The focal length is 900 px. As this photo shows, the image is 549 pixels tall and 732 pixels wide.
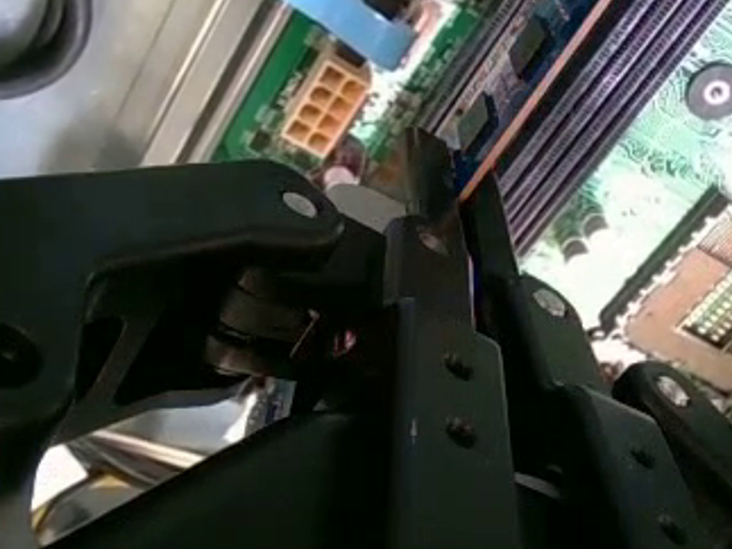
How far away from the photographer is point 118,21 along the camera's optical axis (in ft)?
0.61

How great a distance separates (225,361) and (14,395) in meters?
0.04

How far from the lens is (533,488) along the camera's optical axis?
0.09m

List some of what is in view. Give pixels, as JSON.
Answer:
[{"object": "ram", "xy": [474, 155]}]

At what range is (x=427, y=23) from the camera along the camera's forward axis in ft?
0.53

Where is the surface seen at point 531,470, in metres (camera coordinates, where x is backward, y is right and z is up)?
(-0.098, 0.018, -0.021)

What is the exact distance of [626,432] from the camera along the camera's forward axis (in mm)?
95

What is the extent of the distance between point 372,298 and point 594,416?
0.03 m

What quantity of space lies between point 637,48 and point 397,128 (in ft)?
0.16

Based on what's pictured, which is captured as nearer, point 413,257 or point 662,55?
point 413,257

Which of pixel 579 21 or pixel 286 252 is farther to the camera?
pixel 579 21

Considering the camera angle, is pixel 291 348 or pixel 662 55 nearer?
pixel 291 348

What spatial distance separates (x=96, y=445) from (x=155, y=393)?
0.452 feet

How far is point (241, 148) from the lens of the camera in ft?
0.61

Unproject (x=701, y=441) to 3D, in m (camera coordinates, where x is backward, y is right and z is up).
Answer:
(-0.107, 0.040, -0.020)

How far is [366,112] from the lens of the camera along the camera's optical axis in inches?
7.01

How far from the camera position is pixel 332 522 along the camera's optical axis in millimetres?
77

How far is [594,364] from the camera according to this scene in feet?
0.38
